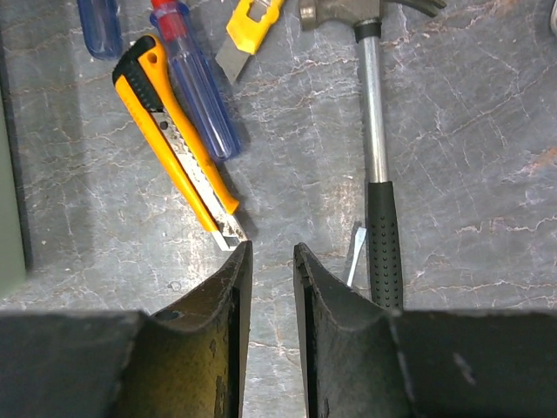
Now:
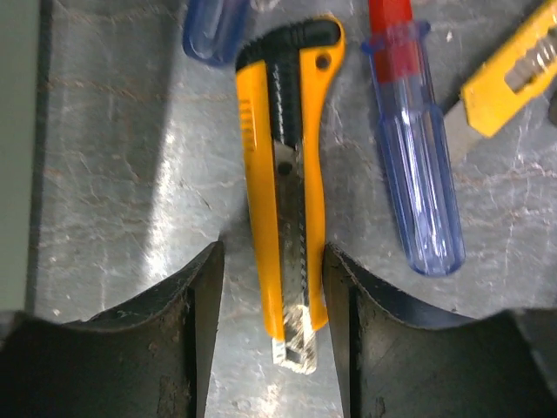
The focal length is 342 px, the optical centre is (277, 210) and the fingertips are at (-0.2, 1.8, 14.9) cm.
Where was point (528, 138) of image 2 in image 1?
[295, 44]
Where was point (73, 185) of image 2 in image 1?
[36, 153]
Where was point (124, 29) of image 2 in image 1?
[43, 52]
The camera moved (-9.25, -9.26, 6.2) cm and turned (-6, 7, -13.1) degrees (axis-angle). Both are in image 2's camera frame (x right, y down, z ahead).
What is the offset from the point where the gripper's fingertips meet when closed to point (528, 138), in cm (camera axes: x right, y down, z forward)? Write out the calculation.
Same point in image 1: (295, 44)
Lens distortion: small
Corrected for the turn = (295, 44) rotated by (6, -7, 13.1) degrees = (297, 3)
Parallax in x = 297 − 528 = -231 px
Pixels from centre = 297 − 277 = 20 px
Depth = (focal length × move right − pixels from centre × move ahead) / parallax = (342 × (-9.25) − 20 × 6.2) / (-231) = (-3163.5 − 124) / (-231) = -3287.5 / (-231) = 14.2 cm
Right of the camera ≈ 10.6 cm
Down from the camera ≈ -3.0 cm
Offset = (right, down, depth) − fingertips = (10.6, -3.0, 14.2) − (-0.2, 1.8, 14.9) = (10.8, -4.8, -0.7) cm
Would closing now pinch that exact spot? no
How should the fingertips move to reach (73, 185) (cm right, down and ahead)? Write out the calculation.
Same point in image 1: (36, 153)
Lens distortion: small
Corrected for the turn = (36, 153) rotated by (6, -7, 13.1) degrees = (-15, 41)
Parallax in y = 41 − 185 = -144 px
Pixels from centre = 41 − 210 = -169 px
Depth = (focal length × move down − pixels from centre × move ahead) / parallax = (342 × (-9.26) − (-169) × 6.2) / (-144) = (-3166.92 − (-1047.8)) / (-144) = -2119.12 / (-144) = 14.7 cm
Right of the camera = (x − centre x) × depth / focal length = (73 − 277) × 14.7 / 342 = -8.8 cm
Down from the camera = (y − centre y) × depth / focal length = (185 − 210) × 14.7 / 342 = -1.1 cm
Offset = (right, down, depth) − fingertips = (-8.8, -1.1, 14.7) − (-0.2, 1.8, 14.9) = (-8.6, -2.9, -0.2) cm
Would closing now pinch that exact spot? no
